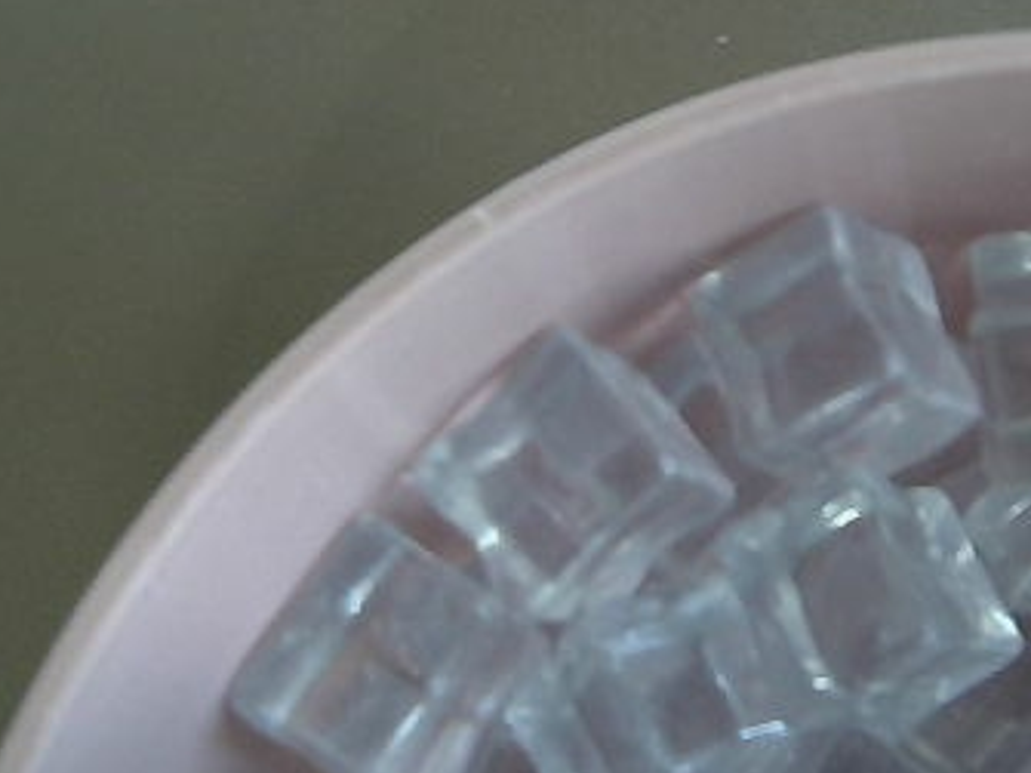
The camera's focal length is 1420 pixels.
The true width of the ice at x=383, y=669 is three centimetres.
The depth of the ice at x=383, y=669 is seventeen centimetres.
